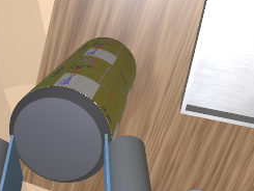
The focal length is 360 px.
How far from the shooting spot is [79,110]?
16.6 centimetres

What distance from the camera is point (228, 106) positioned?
0.294 m

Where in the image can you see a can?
(75, 112)

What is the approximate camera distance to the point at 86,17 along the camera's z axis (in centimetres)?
28.6

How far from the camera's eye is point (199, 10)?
0.274 m

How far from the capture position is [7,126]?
0.330 metres

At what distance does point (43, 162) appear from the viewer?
0.178 m

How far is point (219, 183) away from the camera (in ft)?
1.056

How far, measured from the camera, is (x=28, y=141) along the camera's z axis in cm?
17.5
